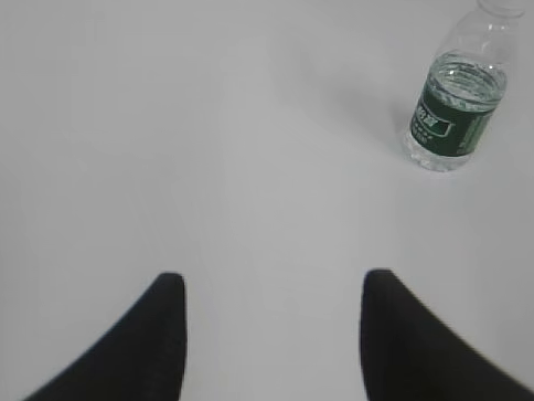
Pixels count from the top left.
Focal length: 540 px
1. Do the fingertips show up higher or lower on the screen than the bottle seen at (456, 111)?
lower
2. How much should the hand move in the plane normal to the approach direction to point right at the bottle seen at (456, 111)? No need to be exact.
right by 150 mm / down by 52 mm
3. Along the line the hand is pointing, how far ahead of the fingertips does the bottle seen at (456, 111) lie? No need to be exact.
316 mm
